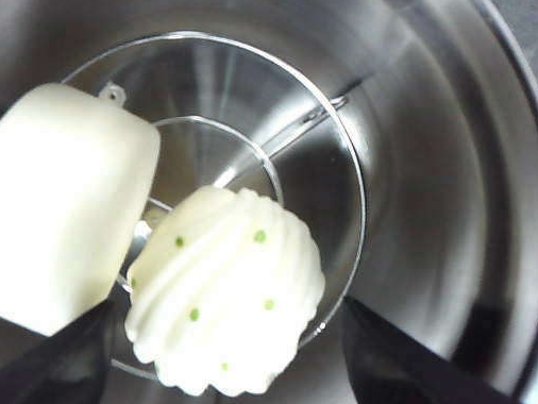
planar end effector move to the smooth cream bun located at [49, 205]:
left by 1.6 inches, up by 1.3 inches
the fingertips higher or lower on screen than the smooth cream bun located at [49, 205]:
lower
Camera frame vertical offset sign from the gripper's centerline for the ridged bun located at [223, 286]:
up
